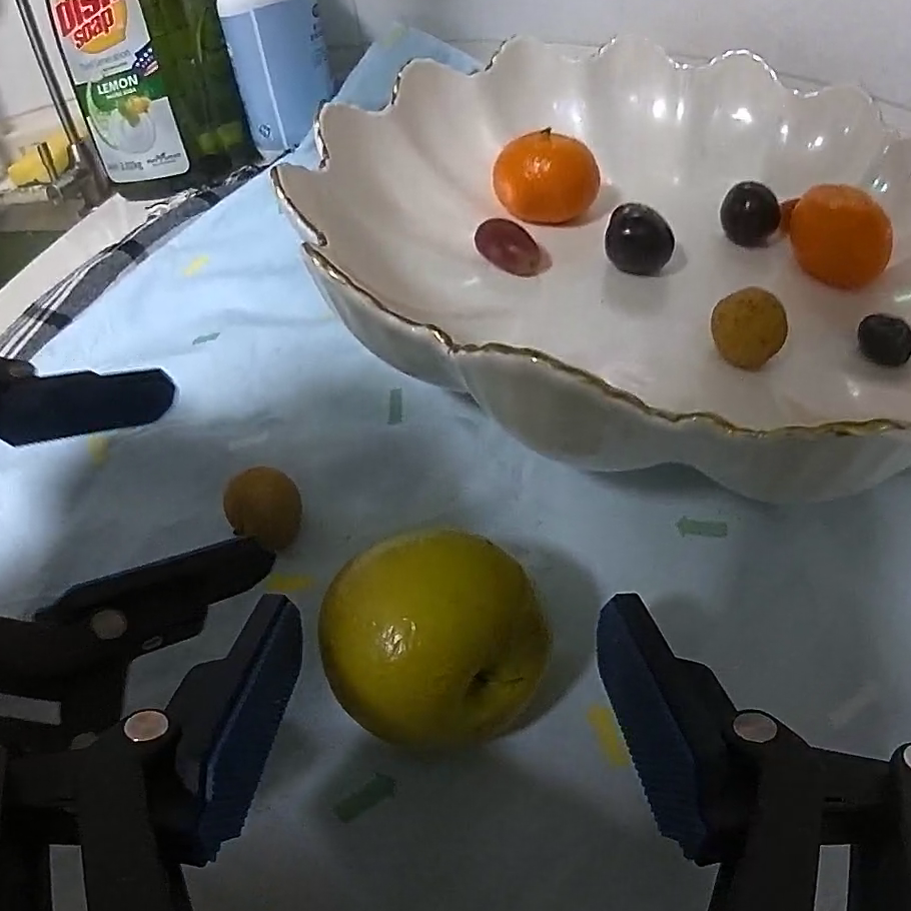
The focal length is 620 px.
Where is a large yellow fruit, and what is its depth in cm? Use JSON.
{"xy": [433, 639], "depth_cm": 10.6}
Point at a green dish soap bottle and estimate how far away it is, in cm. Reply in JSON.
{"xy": [141, 28], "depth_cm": 26.8}
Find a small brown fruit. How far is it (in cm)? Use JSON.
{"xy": [263, 506], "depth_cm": 16.2}
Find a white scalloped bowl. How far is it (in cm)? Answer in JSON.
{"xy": [792, 448], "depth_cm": 9.9}
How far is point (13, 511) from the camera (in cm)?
18.5
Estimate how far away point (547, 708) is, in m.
0.132
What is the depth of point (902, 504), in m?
0.151
